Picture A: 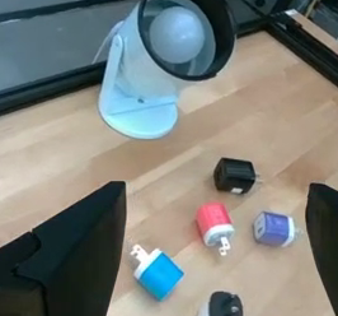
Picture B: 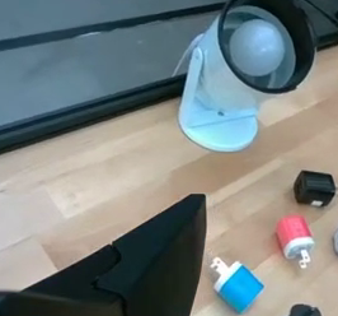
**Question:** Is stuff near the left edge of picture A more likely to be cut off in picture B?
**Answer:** no

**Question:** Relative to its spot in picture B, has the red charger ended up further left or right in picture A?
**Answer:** left

